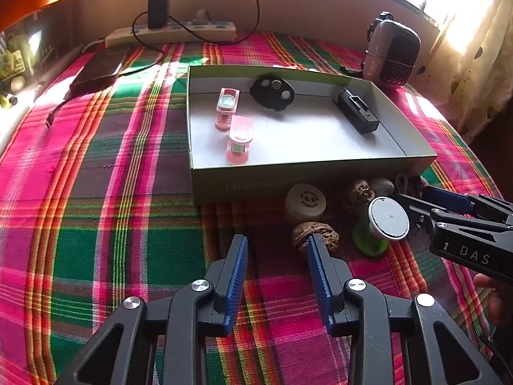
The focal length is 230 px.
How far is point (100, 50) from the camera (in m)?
0.266
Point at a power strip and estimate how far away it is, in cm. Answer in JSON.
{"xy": [213, 30], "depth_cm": 34.1}
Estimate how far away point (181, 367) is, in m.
0.041
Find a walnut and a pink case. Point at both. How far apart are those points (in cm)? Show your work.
Walnut: at (356, 195), depth ≈ 15.9 cm
Pink case: at (242, 125), depth ≈ 17.4 cm
Gap across the image ≈ 9.9 cm
Depth gap = 17.4 − 15.9 = 1.5 cm
Total distance = √(gap across the image² + depth gap²) = √(9.9² + 1.5²) = 10.0 cm
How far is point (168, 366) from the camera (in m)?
0.040
